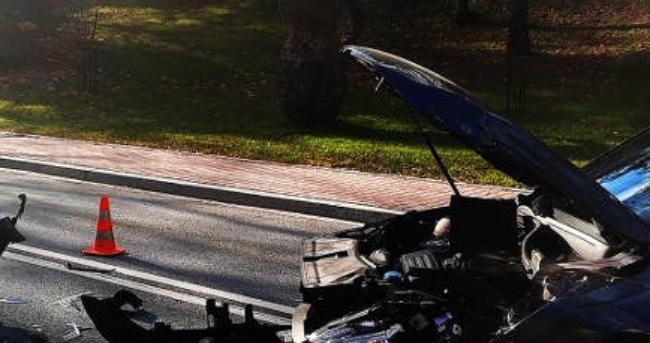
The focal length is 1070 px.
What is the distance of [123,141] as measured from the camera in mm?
18077

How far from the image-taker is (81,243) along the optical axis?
9785mm

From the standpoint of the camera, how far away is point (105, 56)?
2865 cm

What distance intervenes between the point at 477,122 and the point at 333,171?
1081 centimetres

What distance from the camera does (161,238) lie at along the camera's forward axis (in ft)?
33.3

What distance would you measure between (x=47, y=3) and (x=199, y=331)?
1022 inches

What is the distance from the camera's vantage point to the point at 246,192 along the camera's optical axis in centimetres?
1257

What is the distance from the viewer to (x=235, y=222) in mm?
11280

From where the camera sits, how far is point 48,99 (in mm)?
24252

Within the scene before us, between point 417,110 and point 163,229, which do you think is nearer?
point 417,110

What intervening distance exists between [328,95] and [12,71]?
12118mm

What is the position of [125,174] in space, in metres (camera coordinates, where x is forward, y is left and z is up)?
(13.89, 2.62, -0.03)

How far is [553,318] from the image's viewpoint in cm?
374

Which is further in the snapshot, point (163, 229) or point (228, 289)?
point (163, 229)

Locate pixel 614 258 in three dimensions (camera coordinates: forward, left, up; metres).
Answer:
(3.89, -1.01, -0.31)

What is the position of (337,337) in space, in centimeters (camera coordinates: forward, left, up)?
(419, -5, -65)

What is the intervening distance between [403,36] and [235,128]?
10558mm

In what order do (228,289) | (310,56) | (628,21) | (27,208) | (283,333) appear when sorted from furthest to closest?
(628,21), (310,56), (27,208), (228,289), (283,333)

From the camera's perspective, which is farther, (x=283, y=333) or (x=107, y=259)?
(x=107, y=259)

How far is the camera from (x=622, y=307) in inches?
147

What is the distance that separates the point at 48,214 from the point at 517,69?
12496 millimetres

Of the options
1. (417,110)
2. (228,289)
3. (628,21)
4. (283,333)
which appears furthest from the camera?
(628,21)

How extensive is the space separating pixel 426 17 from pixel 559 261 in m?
27.0
